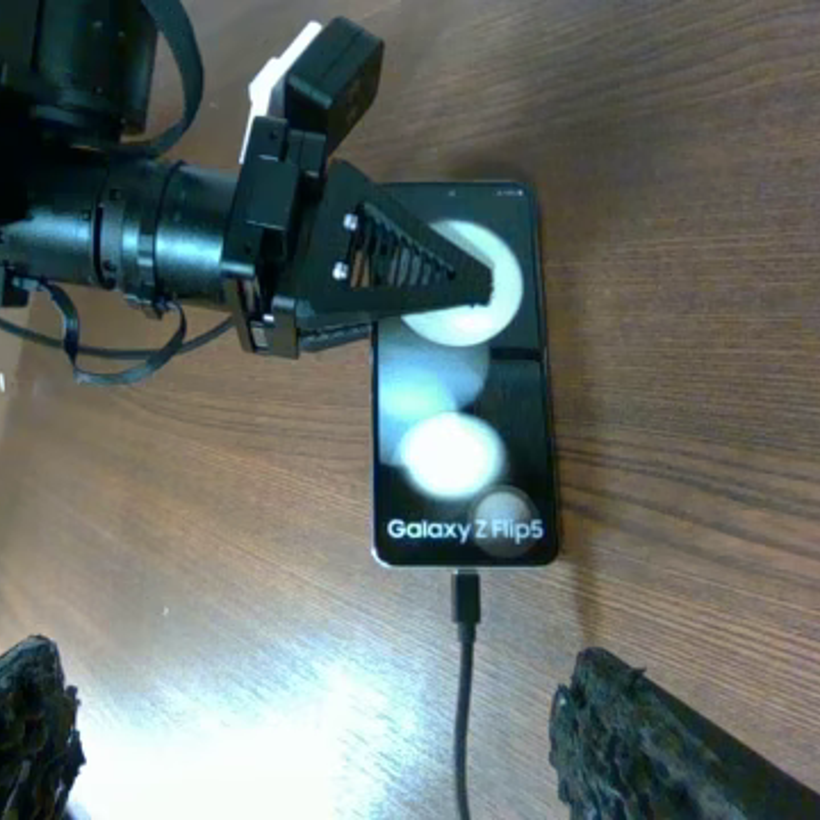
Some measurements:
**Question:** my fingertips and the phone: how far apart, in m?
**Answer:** 0.219

